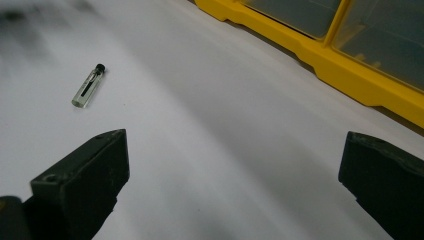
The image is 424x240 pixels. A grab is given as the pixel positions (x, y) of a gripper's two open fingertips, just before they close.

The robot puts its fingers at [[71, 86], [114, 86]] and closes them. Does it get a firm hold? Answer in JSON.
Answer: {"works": true}

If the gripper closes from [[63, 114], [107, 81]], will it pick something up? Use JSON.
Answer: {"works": false, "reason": "slips"}

